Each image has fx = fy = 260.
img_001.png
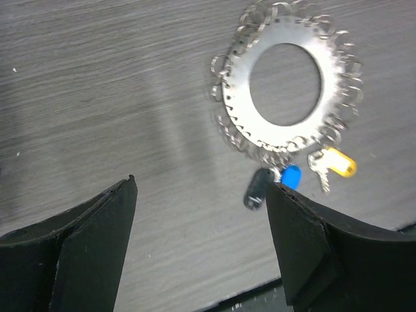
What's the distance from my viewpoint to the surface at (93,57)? 23 centimetres
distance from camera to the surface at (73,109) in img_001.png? 23 centimetres
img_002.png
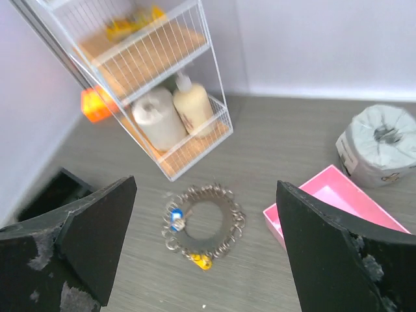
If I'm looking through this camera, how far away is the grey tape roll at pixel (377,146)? 39 centimetres
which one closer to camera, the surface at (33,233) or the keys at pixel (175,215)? the surface at (33,233)
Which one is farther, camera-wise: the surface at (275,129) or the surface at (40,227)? the surface at (275,129)
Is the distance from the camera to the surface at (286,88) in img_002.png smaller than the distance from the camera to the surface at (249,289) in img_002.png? nope
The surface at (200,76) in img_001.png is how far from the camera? 25 centimetres
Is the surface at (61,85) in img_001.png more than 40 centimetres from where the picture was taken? nope
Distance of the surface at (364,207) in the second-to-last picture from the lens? 31 centimetres
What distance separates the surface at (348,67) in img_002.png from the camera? 56 centimetres
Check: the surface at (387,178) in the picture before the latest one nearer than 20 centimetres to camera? nope
